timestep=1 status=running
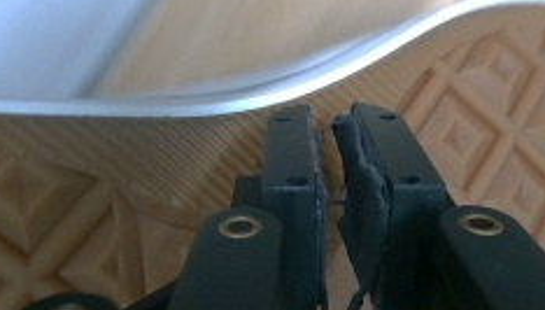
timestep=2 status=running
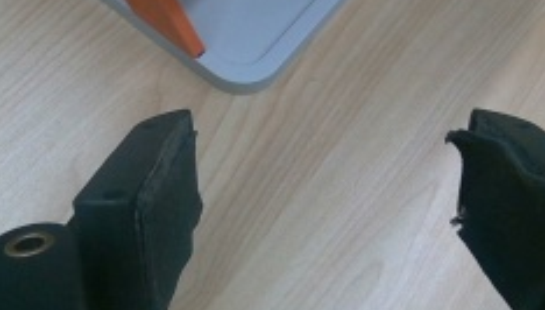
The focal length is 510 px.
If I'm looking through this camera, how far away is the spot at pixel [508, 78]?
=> The depth is 263 millimetres.
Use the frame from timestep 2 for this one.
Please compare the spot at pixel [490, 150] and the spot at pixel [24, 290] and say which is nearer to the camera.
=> That's the spot at pixel [24, 290].
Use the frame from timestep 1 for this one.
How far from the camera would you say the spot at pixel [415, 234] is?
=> It's about 86 millimetres away.
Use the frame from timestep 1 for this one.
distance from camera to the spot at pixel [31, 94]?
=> Somewhere near 167 millimetres.
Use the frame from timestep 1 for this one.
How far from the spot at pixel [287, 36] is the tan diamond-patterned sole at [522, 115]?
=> Just about 85 millimetres.
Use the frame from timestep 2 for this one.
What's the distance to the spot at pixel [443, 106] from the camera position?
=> Roughly 252 millimetres.
